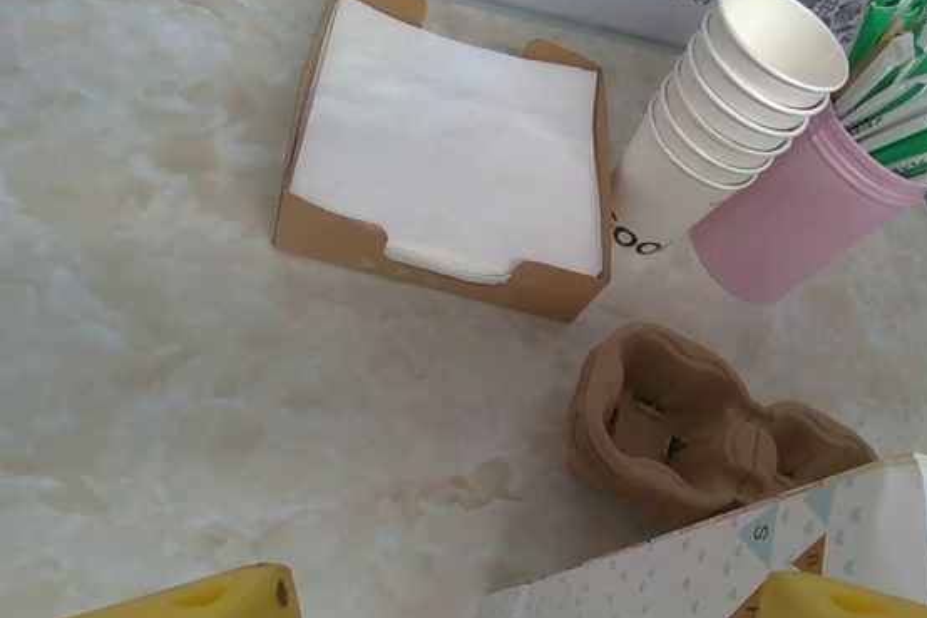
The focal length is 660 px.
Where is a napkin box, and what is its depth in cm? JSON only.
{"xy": [444, 146], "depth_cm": 43.3}
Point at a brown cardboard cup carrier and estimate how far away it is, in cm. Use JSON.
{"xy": [686, 422], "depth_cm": 41.7}
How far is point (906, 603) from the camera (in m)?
0.078
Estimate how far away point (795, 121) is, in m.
0.380
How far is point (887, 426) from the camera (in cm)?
55.4
